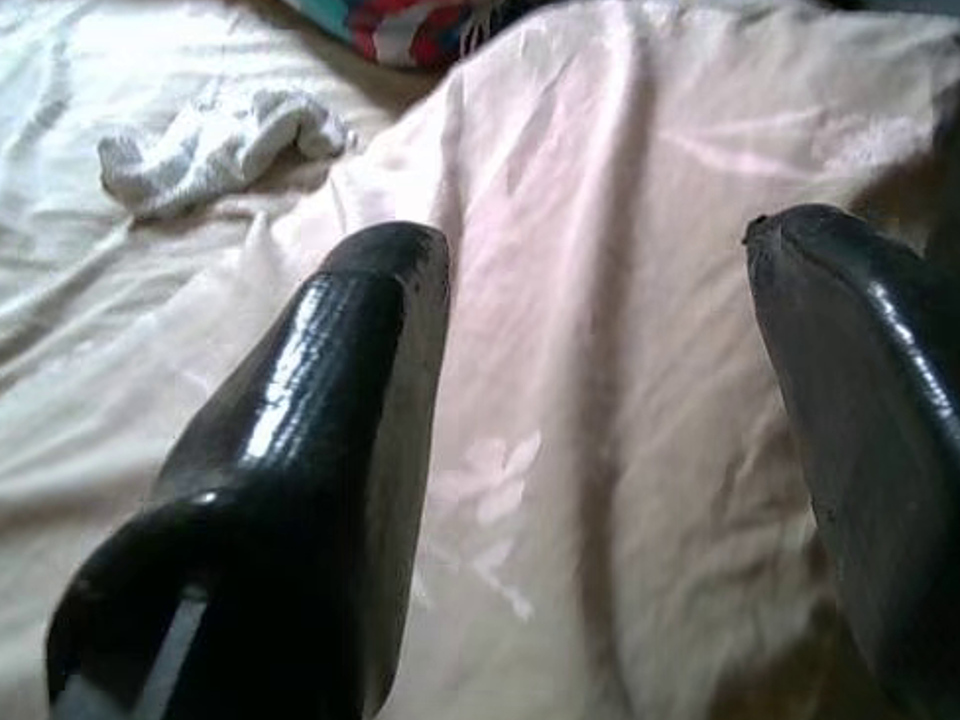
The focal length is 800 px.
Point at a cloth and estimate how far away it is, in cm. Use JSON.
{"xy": [223, 142], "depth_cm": 64.9}
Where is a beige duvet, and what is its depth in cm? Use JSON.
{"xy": [626, 587], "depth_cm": 20.9}
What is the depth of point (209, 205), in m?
0.622
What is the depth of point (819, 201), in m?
0.344
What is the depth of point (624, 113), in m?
0.436
